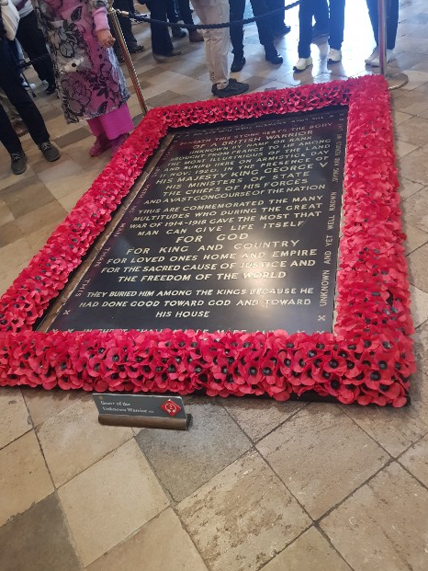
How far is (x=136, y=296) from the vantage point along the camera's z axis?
2647 millimetres

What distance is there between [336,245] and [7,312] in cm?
195

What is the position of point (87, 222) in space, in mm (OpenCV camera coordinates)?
(-917, -453, 3255)

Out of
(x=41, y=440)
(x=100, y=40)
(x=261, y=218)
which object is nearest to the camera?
(x=41, y=440)

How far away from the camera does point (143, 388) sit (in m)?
2.13

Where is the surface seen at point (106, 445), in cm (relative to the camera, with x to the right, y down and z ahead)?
(-48, 71, 199)

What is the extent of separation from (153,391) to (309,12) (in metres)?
4.39

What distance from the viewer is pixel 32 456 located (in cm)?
202

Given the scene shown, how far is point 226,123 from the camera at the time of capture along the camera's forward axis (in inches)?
169

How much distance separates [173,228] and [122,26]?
5.56m

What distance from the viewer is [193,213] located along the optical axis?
3.19 m

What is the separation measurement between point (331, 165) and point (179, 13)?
20.2 feet

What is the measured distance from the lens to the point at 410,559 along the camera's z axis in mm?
1409

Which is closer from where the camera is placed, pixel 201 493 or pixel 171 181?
pixel 201 493

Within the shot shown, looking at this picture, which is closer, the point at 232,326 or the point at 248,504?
the point at 248,504

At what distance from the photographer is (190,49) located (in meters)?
6.84

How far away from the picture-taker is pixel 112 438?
2009 millimetres

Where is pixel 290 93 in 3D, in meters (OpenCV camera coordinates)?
(0.70, -1.76, 4.12)

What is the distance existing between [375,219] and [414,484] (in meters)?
1.42

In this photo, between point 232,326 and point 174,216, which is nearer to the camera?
point 232,326

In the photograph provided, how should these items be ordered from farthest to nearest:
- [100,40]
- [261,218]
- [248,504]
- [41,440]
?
[100,40] > [261,218] > [41,440] > [248,504]

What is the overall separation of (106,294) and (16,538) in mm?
1360

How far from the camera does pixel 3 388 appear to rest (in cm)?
239
